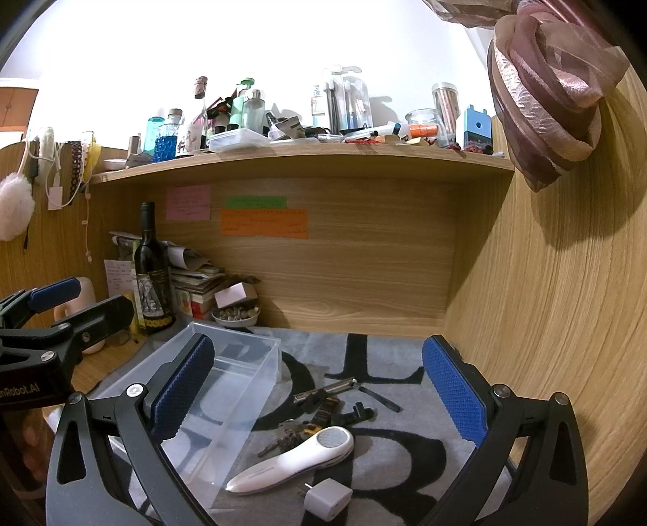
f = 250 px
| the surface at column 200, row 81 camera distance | 32 cm |
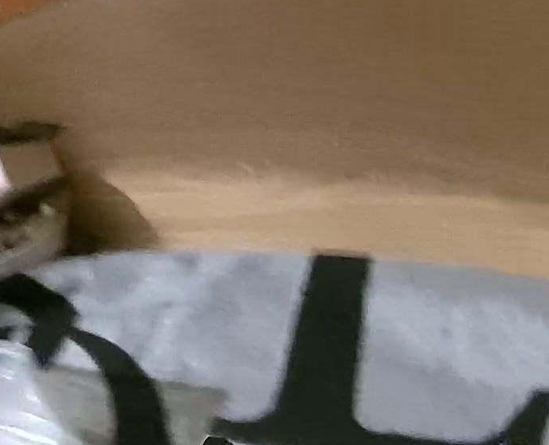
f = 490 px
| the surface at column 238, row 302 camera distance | 31 cm |
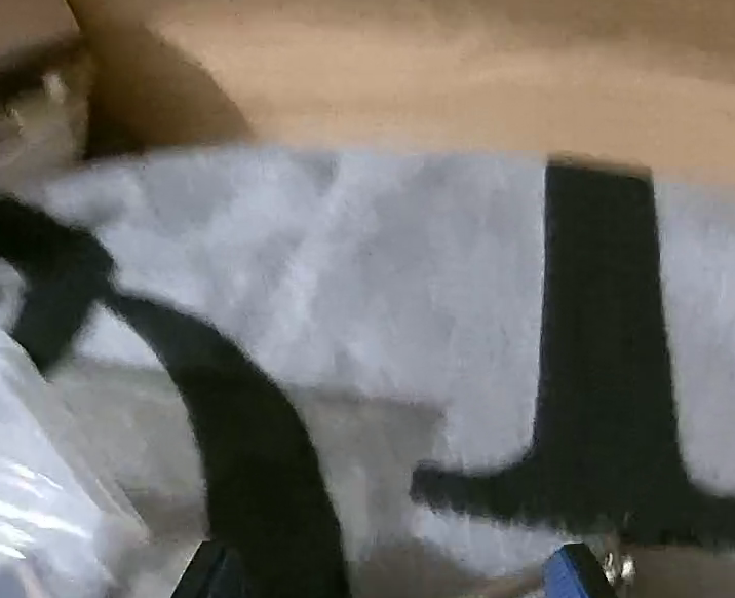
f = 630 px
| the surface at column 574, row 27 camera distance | 23 cm |
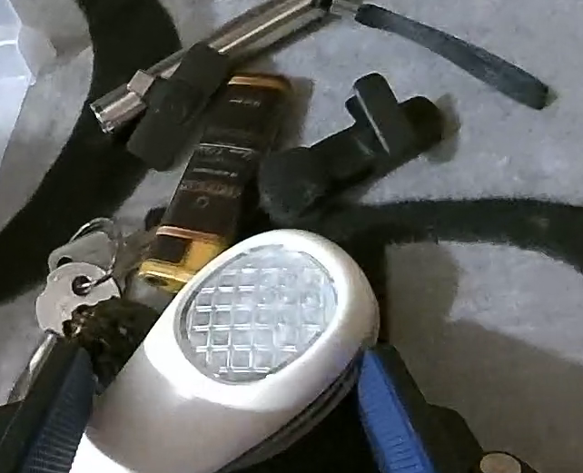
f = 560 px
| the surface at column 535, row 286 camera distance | 14 cm |
